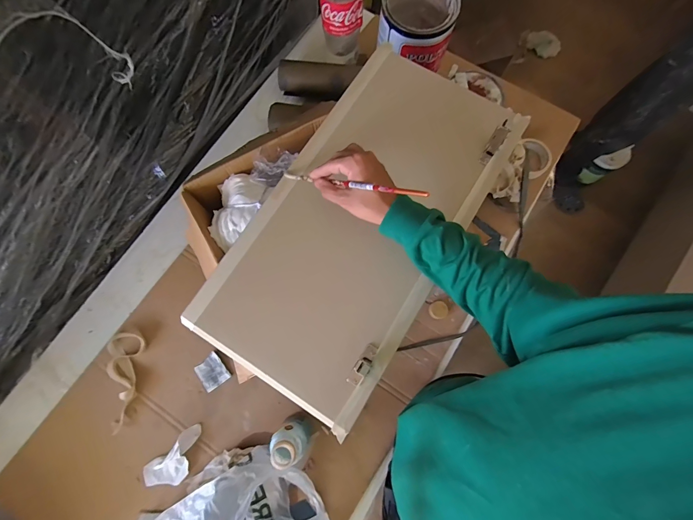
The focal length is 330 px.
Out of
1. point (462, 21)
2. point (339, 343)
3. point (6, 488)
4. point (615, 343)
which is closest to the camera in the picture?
point (615, 343)

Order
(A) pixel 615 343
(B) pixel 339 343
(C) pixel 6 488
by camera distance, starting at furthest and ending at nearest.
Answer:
(C) pixel 6 488 > (B) pixel 339 343 > (A) pixel 615 343

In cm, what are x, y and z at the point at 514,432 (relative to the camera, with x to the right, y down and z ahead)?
(13.5, 13.8, 26.3)

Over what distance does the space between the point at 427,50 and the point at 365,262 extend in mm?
492

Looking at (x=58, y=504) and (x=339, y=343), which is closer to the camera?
(x=339, y=343)

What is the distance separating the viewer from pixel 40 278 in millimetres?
627

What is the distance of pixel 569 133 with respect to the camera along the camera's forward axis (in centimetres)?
81.8

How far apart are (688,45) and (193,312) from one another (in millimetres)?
1489

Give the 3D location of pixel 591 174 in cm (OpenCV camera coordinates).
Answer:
(113.1, -39.5, 151.3)

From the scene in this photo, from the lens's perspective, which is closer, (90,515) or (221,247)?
(221,247)

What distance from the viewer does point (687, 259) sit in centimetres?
142.0

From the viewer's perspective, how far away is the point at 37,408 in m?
0.69

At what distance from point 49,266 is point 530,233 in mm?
1897

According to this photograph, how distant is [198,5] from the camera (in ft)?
1.85

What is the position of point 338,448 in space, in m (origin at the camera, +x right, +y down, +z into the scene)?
(-0.017, 0.388, 0.676)

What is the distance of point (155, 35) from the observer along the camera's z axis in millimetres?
528

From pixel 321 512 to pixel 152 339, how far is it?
0.50m

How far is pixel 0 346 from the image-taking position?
25.58 inches

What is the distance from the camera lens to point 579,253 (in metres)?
1.69

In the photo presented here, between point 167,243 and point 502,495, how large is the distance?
0.78m

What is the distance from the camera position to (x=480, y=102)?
0.56 meters

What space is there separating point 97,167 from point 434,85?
61.0 cm

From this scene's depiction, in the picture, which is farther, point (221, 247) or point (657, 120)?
point (657, 120)
